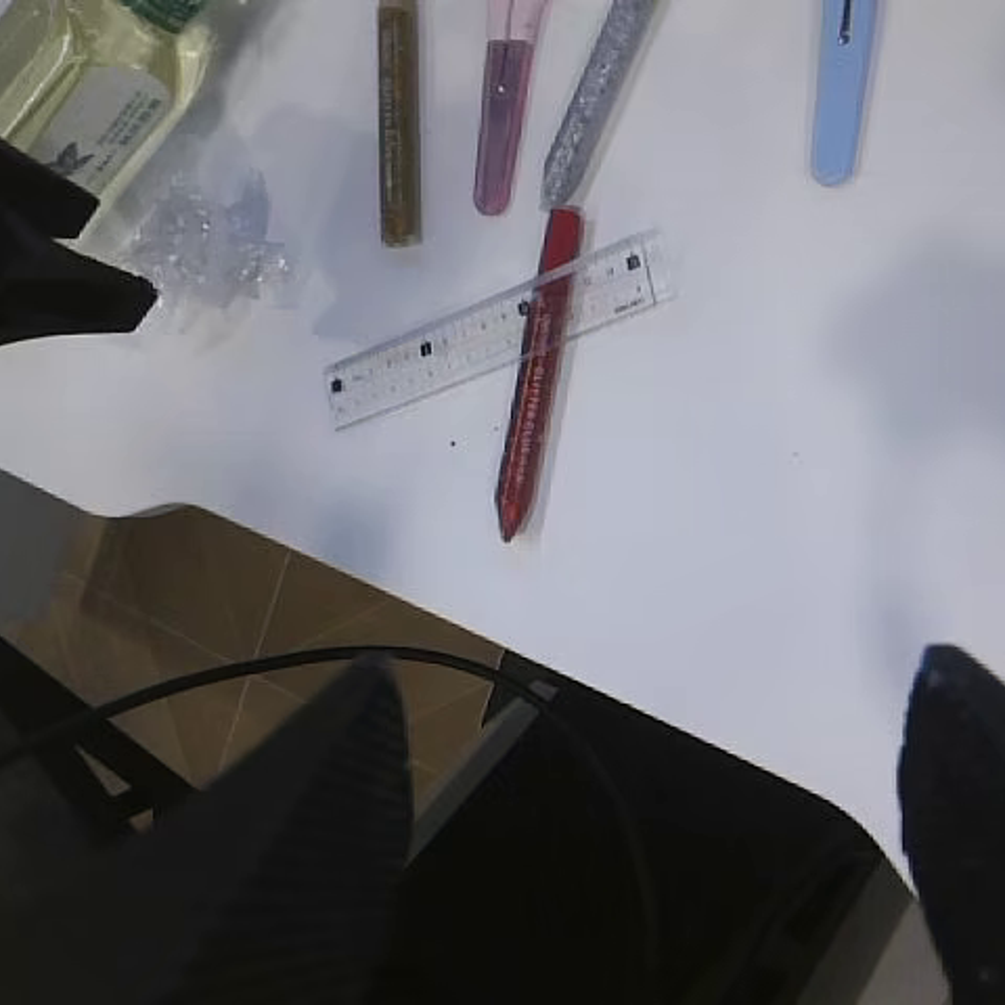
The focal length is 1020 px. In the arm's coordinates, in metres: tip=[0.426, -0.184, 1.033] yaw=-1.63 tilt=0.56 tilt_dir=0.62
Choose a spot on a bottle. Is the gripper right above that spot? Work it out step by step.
Bottle: at (88, 78)
Spot straight below the gripper: (898, 537)
Offset right in the image ≈ -0.335 m
Offset up in the image ≈ 0.191 m
Image right, in the arm's axes = (cos(yaw), sin(yaw)) = (cos(-1.63), sin(-1.63)) = (-0.059, -0.998)
Image up, in the arm's axes = (-sin(yaw), cos(yaw)) = (0.998, -0.059)
Move = offset right * image right + offset up * image up = -0.335 * (-0.059, -0.998) + 0.191 * (0.998, -0.059) = (0.210, 0.323) m
Goal = tip + move = (0.426, -0.184) + (0.210, 0.323) = (0.636, 0.139) m
Distance to move = sqrt(0.210^2 + 0.323^2) = 0.385 m
Lined up (within 0.02 m)? 0.385 >= 0.02, so no
